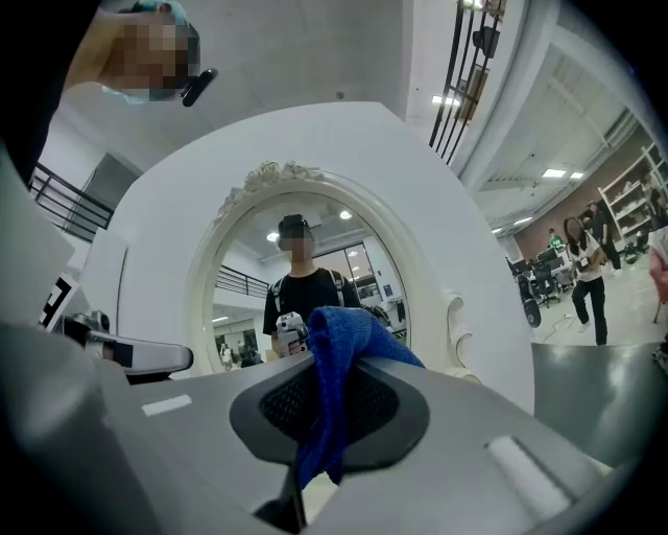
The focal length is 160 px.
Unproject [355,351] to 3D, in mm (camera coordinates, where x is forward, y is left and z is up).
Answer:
(87, -14, -48)

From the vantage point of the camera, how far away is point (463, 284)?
24.3 centimetres

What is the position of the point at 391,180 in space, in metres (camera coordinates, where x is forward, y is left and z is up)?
(0.349, -0.147, 0.222)

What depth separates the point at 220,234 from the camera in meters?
0.363

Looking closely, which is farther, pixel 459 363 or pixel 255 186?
pixel 255 186

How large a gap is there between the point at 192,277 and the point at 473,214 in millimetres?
712

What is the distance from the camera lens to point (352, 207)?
32.8 cm

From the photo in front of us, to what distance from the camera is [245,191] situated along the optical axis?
0.363m

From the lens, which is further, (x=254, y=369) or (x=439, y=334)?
(x=439, y=334)

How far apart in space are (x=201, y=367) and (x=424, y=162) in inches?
30.79

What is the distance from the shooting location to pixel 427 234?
28.4 cm

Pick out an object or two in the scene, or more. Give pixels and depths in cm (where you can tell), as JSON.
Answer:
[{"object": "cloth", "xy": [335, 361], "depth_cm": 7.6}, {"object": "mirror", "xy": [304, 282]}]

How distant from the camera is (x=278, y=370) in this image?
0.071m

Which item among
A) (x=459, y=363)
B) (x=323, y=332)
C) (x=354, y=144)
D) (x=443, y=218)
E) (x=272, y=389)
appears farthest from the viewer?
(x=354, y=144)

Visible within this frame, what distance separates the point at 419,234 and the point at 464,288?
134 millimetres

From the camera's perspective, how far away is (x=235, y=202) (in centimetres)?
36.4

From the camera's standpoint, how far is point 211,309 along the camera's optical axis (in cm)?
34.7

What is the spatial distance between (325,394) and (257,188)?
445 millimetres
